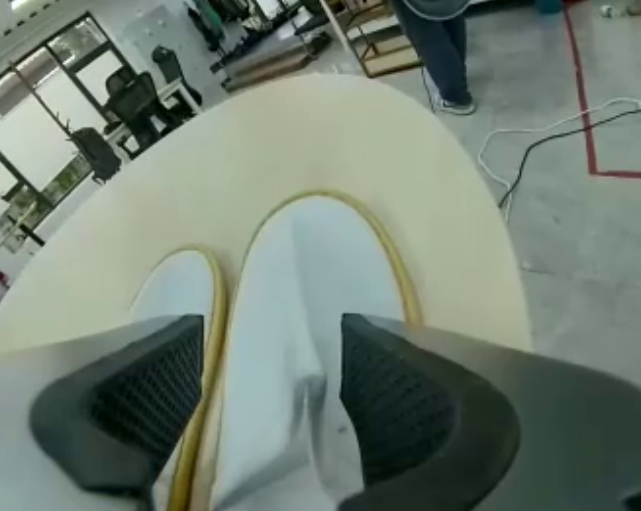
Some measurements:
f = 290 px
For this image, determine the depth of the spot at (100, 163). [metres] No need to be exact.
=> 1.75 metres.
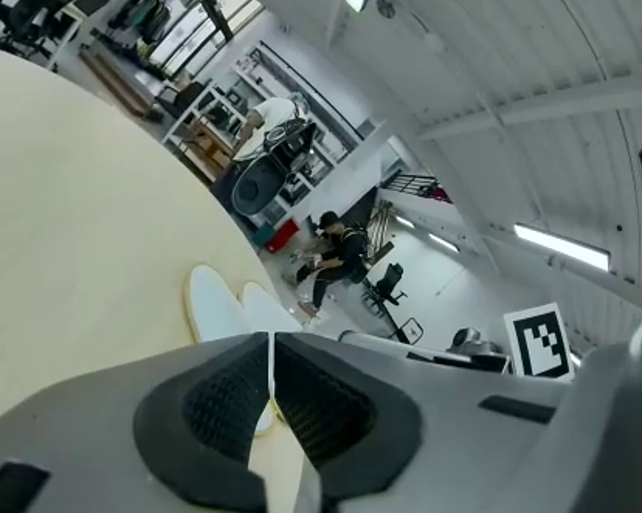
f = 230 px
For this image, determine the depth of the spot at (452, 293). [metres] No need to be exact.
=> 5.20 metres.
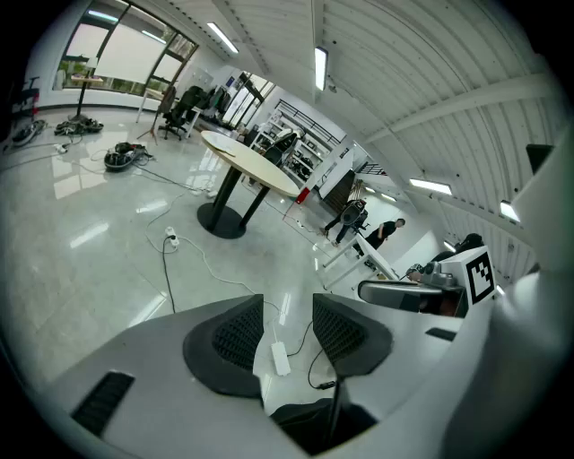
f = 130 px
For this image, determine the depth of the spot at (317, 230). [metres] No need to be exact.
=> 3.27 metres.
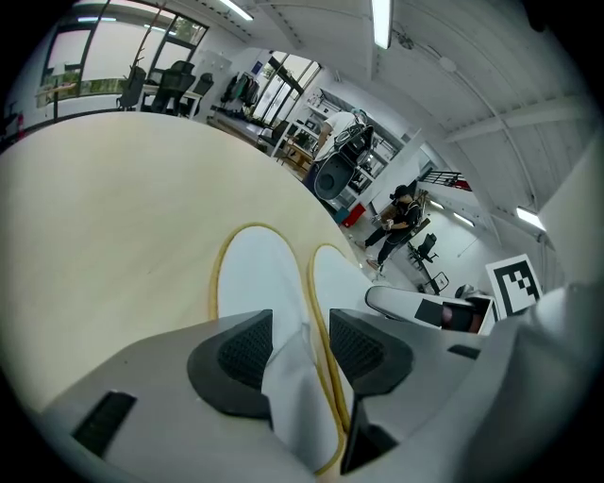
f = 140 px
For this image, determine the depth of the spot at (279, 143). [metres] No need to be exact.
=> 2.54 metres.
